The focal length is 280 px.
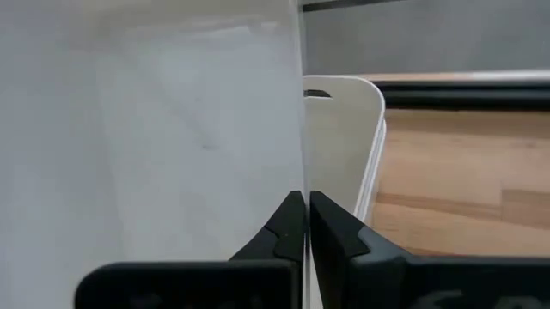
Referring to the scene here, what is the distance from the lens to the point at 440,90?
24.6 centimetres

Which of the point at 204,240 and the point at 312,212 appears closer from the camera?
the point at 312,212

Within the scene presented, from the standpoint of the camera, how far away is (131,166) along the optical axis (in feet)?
0.634

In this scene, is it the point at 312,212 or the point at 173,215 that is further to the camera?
the point at 173,215

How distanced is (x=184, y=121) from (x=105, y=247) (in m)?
0.102

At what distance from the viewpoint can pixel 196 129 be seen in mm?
186

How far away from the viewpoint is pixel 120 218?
19.1 cm

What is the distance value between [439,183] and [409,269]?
22.4 centimetres

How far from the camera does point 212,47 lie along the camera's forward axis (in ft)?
0.604

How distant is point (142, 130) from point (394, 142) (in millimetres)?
215

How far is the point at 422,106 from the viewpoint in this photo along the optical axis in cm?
26.0

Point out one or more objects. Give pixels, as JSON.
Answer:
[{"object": "white basket", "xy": [296, 163]}]

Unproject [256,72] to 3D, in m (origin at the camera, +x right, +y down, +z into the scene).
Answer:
(-0.016, -0.054, 0.182)

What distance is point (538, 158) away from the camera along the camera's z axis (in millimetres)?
212

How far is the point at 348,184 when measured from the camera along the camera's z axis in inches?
9.83

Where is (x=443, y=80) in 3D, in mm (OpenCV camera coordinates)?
(148, -68, 250)

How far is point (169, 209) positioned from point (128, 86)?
0.091 meters
